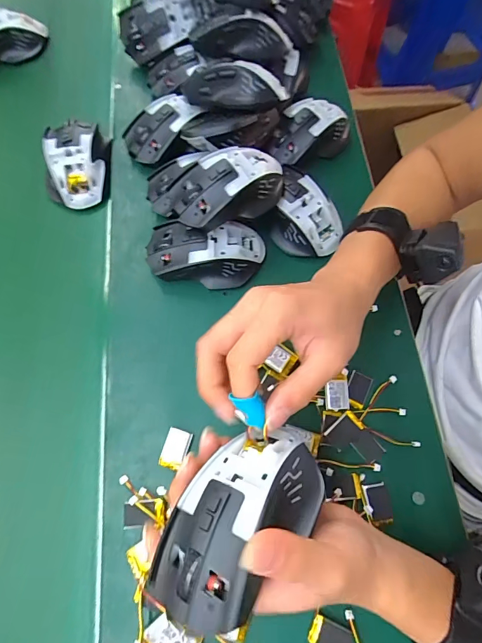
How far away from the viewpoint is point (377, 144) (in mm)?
1011

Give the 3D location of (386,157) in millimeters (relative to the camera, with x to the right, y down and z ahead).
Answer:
(398, -450, 1034)

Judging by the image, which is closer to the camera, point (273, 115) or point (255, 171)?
point (255, 171)

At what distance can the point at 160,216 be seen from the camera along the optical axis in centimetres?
40.0

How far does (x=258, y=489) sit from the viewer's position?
0.200 m

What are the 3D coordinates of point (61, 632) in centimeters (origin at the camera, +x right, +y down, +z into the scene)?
(-16.5, 28.5, 34.6)

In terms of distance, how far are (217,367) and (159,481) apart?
14.2 cm

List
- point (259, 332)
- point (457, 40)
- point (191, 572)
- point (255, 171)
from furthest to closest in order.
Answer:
point (457, 40) > point (255, 171) > point (259, 332) > point (191, 572)

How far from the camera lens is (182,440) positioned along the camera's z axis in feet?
1.073

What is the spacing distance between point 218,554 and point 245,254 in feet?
0.859

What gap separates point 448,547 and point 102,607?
0.922 ft

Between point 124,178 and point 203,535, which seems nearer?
point 203,535

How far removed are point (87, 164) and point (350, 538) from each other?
1.399 feet

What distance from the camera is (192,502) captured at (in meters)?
0.211

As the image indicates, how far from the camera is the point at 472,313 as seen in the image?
378mm

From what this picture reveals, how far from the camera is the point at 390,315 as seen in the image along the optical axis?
1.251 ft

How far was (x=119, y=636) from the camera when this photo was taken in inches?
11.23

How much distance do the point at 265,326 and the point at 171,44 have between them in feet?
1.423

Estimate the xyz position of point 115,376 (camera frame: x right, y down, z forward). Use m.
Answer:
(-0.117, 0.052, 0.352)

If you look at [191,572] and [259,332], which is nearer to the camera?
[191,572]

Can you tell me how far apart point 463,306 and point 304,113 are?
0.272 m

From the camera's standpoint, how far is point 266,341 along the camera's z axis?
0.747 feet

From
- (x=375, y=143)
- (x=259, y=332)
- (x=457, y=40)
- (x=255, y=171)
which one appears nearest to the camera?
(x=259, y=332)
